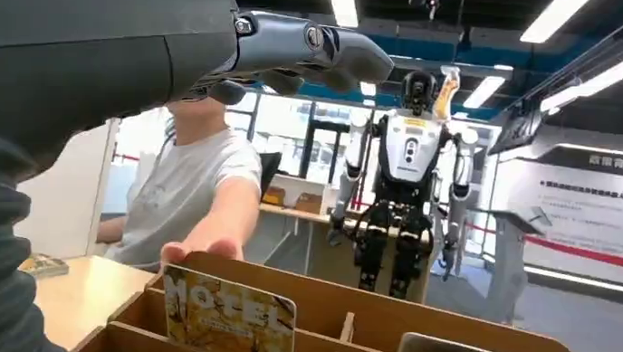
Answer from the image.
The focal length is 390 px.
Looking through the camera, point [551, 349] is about 7 in away.
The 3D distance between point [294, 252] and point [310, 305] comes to 103 in.
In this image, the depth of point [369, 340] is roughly 7 in.
